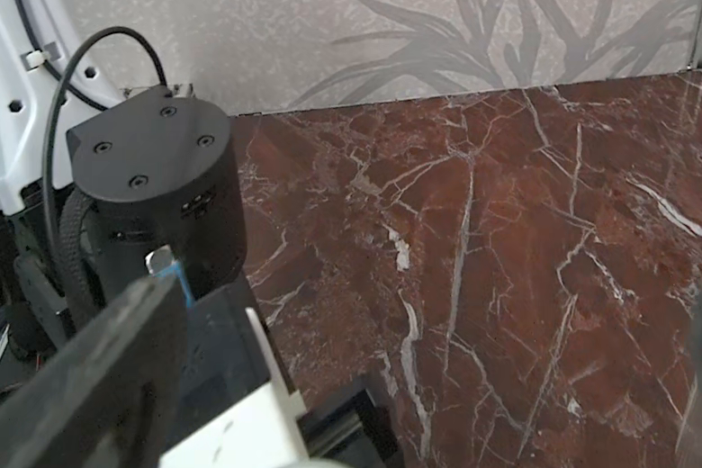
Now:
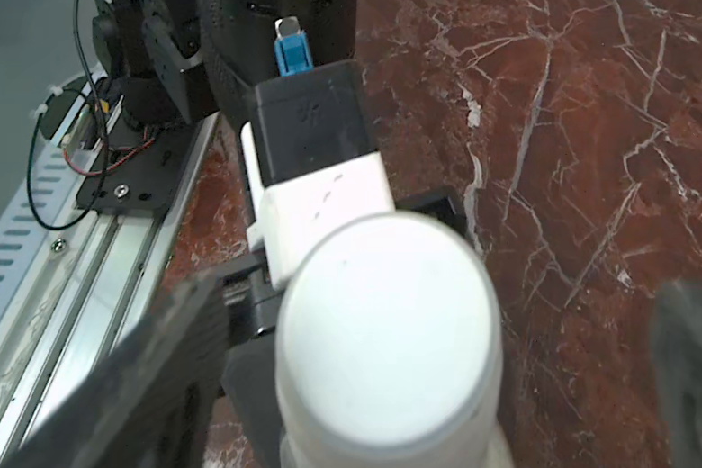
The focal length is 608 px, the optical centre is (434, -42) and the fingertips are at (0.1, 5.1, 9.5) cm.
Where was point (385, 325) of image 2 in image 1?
out of view
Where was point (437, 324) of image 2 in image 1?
out of view
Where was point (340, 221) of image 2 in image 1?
out of view
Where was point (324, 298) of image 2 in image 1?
out of view
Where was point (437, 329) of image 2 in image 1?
out of view
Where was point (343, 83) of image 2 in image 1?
[223, 315]
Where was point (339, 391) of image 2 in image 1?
out of view
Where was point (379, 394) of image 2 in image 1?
out of view
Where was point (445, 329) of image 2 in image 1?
out of view
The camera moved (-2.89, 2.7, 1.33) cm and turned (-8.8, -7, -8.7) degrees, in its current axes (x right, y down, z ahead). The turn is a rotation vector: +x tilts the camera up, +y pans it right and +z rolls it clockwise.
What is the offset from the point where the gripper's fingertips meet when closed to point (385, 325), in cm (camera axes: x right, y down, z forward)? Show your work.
Same point in image 1: out of view, so can't triangulate
Depth ≈ 10.5 cm
Right of the camera ≈ -0.8 cm
Down from the camera ≈ 5.9 cm
From the fingertips = (right, down, depth) − fingertips = (-0.8, 5.9, 10.5) − (0.1, 5.1, 9.5) = (-0.9, 0.8, 1.0) cm
Between the fingers? maybe
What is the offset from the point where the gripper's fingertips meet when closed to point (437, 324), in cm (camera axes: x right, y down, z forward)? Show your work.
Same point in image 1: out of view, so can't triangulate
Depth ≈ 10.5 cm
Right of the camera ≈ 0.1 cm
Down from the camera ≈ 5.9 cm
From the fingertips = (right, down, depth) − fingertips = (0.1, 5.9, 10.5) − (0.1, 5.1, 9.5) = (0.0, 0.8, 1.0) cm
Between the fingers? maybe
